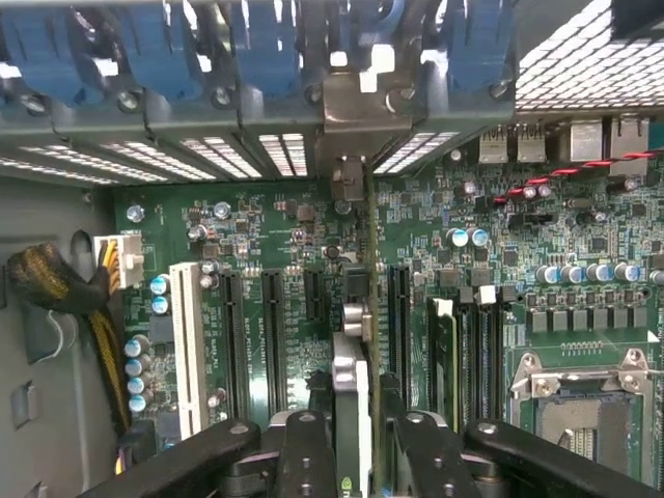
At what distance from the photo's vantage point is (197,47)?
3.22 inches

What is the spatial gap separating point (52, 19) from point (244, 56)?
0.111 feet

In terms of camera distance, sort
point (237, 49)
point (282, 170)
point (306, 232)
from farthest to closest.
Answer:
1. point (306, 232)
2. point (282, 170)
3. point (237, 49)

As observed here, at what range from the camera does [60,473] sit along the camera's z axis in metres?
0.16

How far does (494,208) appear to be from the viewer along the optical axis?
18.9cm

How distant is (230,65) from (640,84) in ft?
0.45

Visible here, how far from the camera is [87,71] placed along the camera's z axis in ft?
0.26

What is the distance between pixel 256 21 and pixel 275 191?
0.13 meters

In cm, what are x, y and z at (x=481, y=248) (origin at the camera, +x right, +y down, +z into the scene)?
(7.6, -0.3, 20.5)

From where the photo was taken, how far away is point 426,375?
20.7 cm

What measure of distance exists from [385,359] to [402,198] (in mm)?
80

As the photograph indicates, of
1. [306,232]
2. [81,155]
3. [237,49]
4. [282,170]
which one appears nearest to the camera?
[237,49]

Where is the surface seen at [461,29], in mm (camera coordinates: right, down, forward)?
(25, -43, 77)

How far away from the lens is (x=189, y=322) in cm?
19.0

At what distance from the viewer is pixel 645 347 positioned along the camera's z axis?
210mm

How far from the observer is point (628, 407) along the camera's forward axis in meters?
0.21

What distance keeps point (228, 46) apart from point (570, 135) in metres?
0.15

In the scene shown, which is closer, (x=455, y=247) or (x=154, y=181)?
(x=154, y=181)

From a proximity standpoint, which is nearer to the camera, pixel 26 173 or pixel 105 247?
pixel 26 173

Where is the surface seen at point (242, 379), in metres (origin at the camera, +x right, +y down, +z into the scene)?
(-0.044, 0.062, 0.203)

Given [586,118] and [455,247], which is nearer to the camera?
[586,118]

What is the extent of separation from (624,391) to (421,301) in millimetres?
118

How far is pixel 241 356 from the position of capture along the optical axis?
20.3cm
